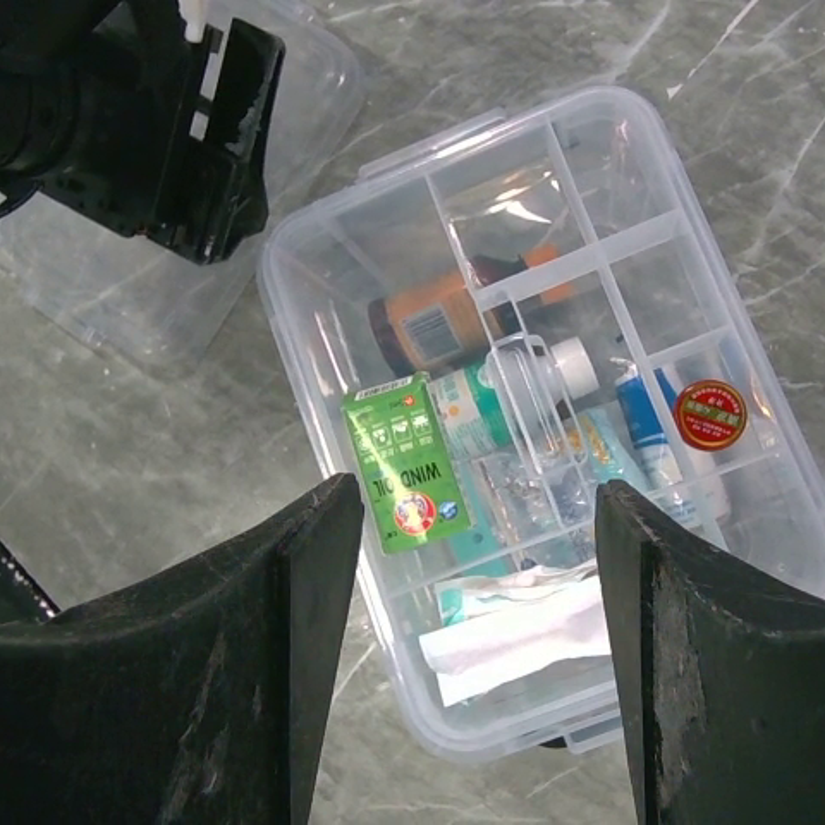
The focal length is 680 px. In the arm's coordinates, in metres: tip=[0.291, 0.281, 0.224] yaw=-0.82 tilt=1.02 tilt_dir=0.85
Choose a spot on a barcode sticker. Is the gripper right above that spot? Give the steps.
Barcode sticker: pixel (432, 336)
Going straight down, the gripper lands at: (554, 490)
Offset right in the picture ≈ -0.058 m
Offset up in the picture ≈ 0.073 m
Picture right, in the arm's axes = (cos(yaw), sin(yaw)) = (cos(-0.82), sin(-0.82)) = (0.682, -0.731)
Picture up, in the arm's axes = (-sin(yaw), cos(yaw)) = (0.731, 0.682)
Move = offset right · picture right + offset up · picture up = -0.058 · (0.682, -0.731) + 0.073 · (0.731, 0.682) = (0.014, 0.092) m
New position = tip + move = (0.291, 0.281) + (0.014, 0.092) = (0.305, 0.373) m
Distance to move = √(0.014² + 0.092²) = 0.093 m
Lined up (within 0.02 m)? 0.093 ≥ 0.02, so no
